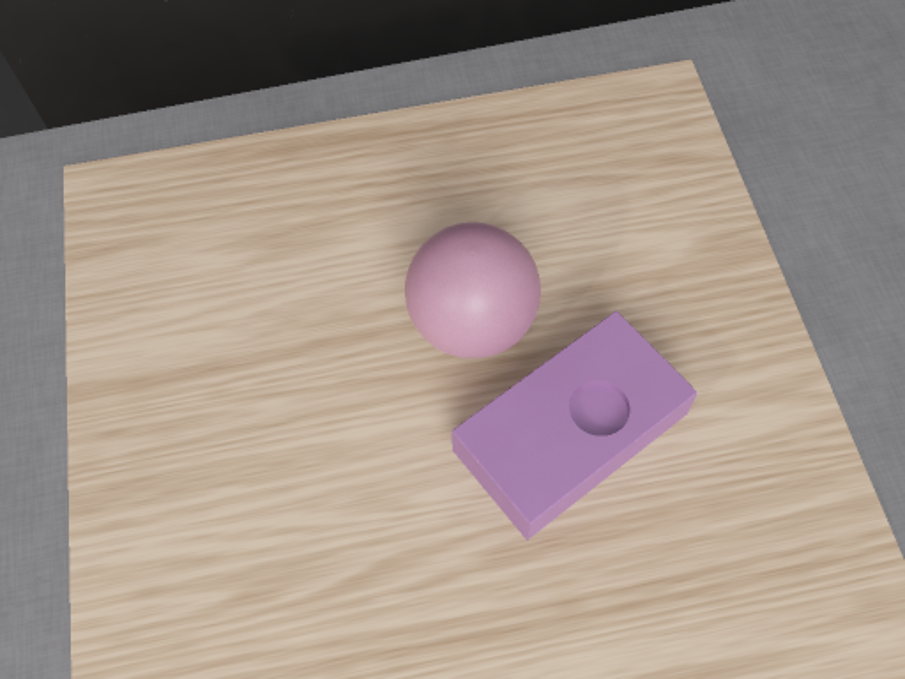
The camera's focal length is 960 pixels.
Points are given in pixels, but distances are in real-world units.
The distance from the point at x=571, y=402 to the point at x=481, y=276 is 6.4 cm.
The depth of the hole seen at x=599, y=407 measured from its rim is 0.5 cm.
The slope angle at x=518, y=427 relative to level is 0 degrees.
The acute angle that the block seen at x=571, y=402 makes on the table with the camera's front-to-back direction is 54 degrees.
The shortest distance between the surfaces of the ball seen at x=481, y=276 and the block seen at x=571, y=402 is 1.4 cm.
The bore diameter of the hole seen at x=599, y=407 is 2.4 cm.
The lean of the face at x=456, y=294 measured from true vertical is 54 degrees.
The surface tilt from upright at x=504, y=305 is 40 degrees.
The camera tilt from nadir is 28 degrees.
